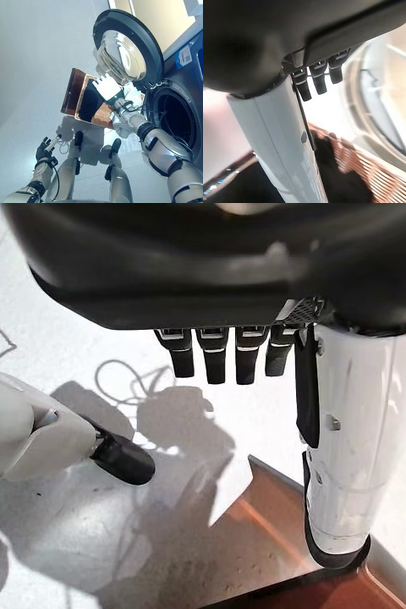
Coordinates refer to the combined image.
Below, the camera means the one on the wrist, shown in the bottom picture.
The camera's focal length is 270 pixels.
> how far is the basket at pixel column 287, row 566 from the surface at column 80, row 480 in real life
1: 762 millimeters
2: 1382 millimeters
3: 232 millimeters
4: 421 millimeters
4
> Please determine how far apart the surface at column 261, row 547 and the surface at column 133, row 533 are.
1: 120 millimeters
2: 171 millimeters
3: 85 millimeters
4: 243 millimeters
4
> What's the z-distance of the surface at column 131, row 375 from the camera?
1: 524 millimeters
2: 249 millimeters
1
